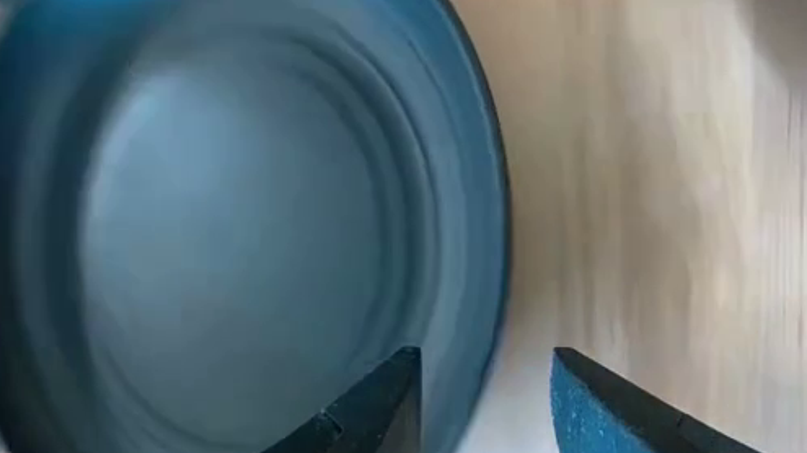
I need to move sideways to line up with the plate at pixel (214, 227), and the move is 8.6 cm left.
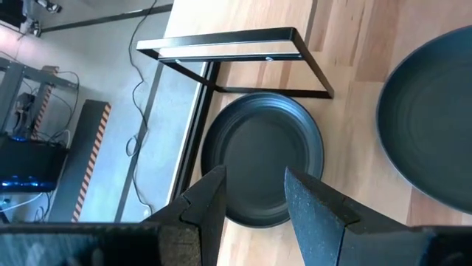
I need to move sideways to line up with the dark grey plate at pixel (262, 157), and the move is 2.8 cm right.
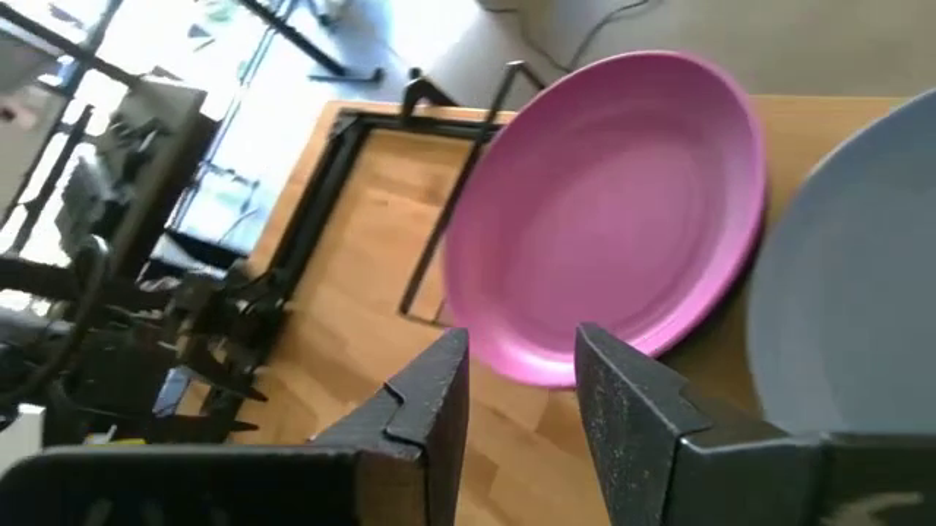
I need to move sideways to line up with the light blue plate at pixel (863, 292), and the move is 14.7 cm right.
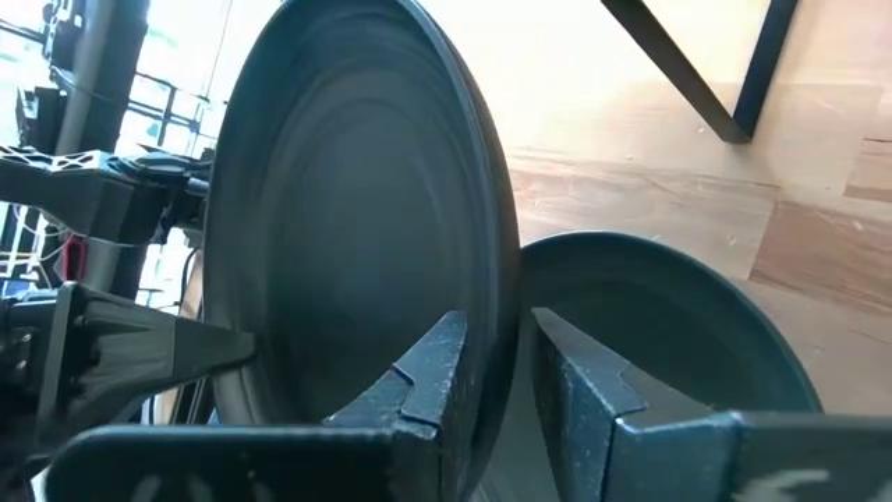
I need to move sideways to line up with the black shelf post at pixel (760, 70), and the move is 13.4 cm right.
